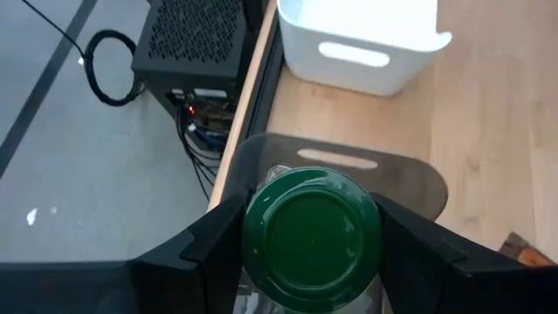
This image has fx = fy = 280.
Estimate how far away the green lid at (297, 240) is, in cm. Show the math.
Actual size ≈ 4.1 cm
Edge pixels: (242, 240), (381, 240)
Size in the image = 381 - 242 = 139 px
Distance from the camera = focal length × actual size / size in the image = 280 × 4.1 / 139 = 8.3 cm
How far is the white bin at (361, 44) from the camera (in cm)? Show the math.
Actual size ≈ 12.2 cm
Edge pixels: (284, 47), (443, 47)
Size in the image = 443 - 284 = 159 px
Distance from the camera = focal length × actual size / size in the image = 280 × 12.2 / 159 = 21.5 cm
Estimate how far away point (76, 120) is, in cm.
119.3
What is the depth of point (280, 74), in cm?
28.6
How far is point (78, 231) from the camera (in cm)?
105.7
